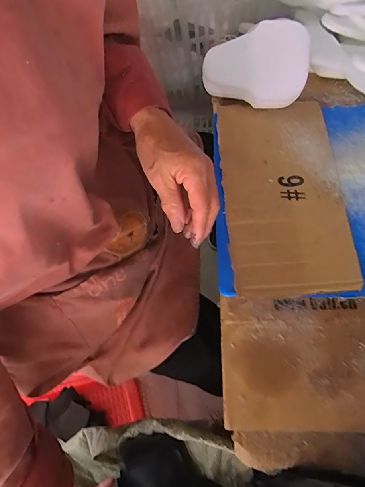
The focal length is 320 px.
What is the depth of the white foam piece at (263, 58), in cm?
46.7
